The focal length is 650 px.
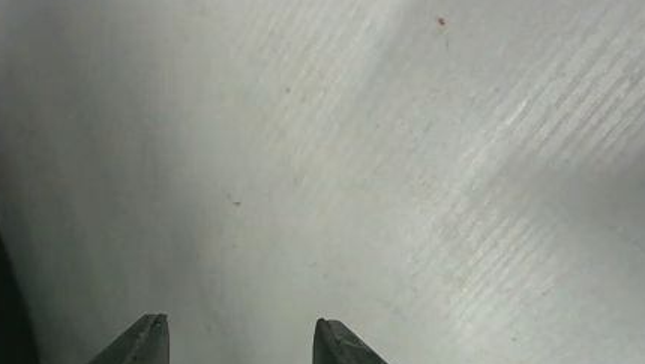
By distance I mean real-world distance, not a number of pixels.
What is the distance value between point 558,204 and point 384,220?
5.9cm

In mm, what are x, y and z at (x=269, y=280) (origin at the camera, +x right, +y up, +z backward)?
(-23, -42, -270)

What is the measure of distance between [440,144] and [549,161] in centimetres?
3.5

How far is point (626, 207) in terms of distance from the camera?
19.2 centimetres

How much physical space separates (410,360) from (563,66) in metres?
0.11

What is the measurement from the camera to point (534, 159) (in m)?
0.20

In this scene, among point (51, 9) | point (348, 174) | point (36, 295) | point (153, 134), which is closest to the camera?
point (348, 174)

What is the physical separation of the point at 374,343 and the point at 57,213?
203 millimetres

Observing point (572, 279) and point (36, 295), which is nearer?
point (572, 279)

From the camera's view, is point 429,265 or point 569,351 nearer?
point 569,351

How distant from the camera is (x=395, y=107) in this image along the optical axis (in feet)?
0.75

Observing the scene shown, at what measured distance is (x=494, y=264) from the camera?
216 mm

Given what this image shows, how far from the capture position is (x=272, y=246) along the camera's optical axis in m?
0.27

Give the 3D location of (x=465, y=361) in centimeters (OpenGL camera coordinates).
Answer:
(4.9, -6.2, -22.5)

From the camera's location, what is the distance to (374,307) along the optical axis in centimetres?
24.3

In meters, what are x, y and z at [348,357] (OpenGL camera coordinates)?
(0.004, -0.030, -0.111)

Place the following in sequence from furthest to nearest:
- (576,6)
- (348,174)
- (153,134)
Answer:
(153,134) → (348,174) → (576,6)

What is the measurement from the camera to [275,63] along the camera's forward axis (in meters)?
0.25

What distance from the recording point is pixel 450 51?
21.6cm

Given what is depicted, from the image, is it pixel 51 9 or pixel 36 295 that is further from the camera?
pixel 36 295

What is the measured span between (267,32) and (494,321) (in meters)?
0.13

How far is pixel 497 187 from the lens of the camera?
21.2cm
